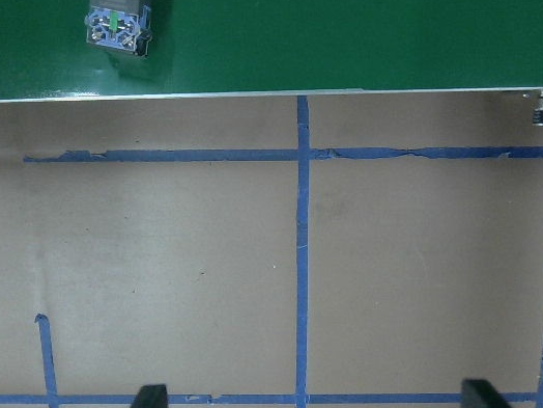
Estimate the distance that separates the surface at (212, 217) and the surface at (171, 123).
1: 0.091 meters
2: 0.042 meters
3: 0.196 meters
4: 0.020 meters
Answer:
1
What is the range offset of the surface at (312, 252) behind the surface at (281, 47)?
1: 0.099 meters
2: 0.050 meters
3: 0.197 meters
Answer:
1
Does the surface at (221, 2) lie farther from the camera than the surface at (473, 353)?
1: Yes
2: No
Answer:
2
